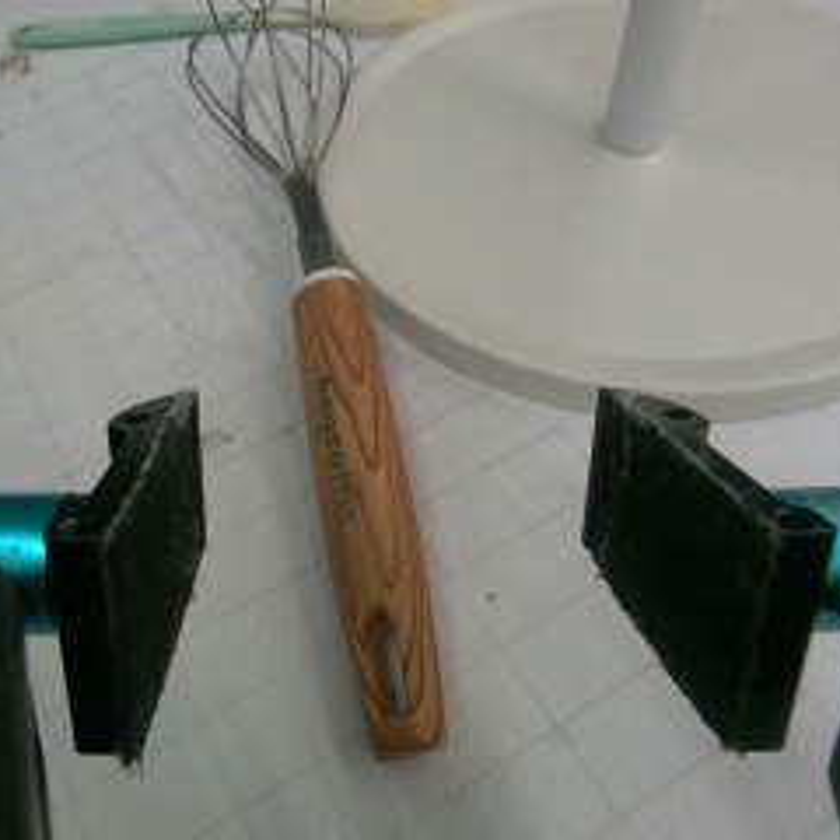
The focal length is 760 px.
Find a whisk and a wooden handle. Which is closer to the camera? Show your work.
Whisk: at (285, 64), depth: about 31.6 cm
Wooden handle: at (372, 533), depth: about 16.7 cm
Comparison: 16.7 < 31.6
Closer: wooden handle
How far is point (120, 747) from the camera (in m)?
0.07
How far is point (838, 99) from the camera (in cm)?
24.9
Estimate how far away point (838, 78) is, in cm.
25.5
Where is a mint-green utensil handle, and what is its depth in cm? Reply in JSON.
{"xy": [64, 36], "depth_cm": 34.0}
